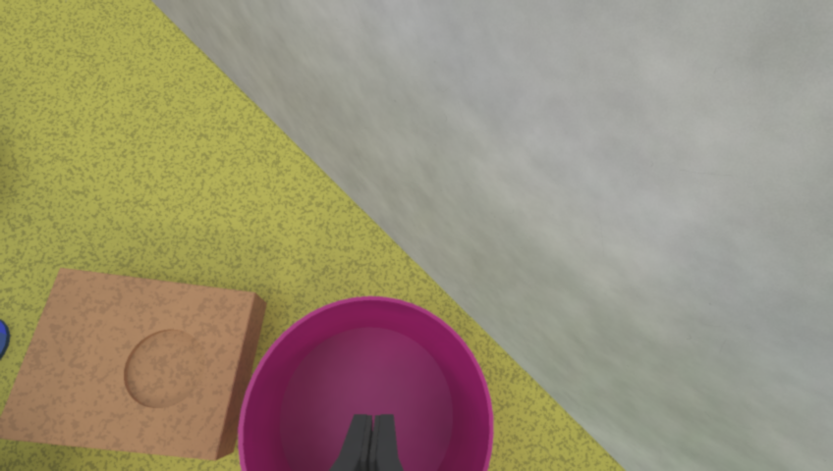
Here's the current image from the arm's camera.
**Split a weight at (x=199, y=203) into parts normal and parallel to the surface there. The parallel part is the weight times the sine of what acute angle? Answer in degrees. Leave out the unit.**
0

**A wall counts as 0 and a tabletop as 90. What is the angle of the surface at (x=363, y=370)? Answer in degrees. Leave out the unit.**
90

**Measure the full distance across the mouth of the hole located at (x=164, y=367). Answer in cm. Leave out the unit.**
3.3

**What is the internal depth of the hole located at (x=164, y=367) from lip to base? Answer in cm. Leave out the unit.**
0.3

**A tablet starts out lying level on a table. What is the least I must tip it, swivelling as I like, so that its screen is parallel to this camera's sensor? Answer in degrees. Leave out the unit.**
21

